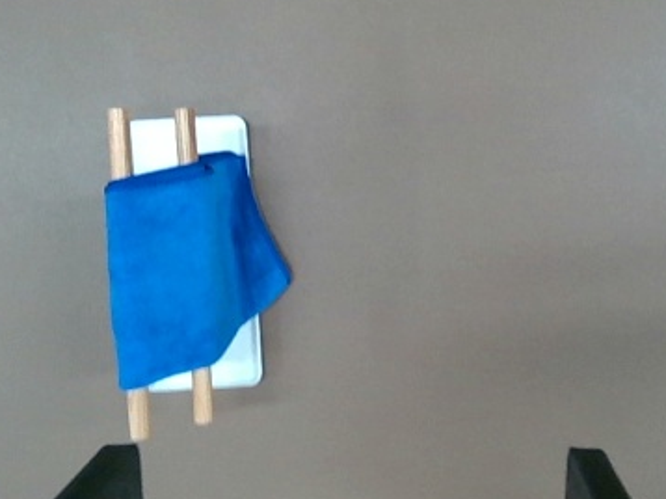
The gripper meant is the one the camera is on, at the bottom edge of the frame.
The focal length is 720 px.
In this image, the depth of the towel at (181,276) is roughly 52.9 cm.
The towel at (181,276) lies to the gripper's left.
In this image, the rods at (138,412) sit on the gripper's left.
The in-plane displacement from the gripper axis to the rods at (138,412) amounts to 18.1 cm left and 11.0 cm down.
